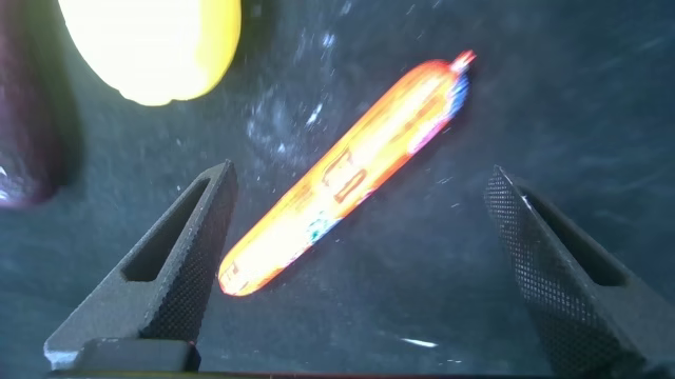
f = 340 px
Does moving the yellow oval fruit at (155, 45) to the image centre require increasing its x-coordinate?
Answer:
Yes.
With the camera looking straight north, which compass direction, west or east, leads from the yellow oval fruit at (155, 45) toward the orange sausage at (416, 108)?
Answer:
East.
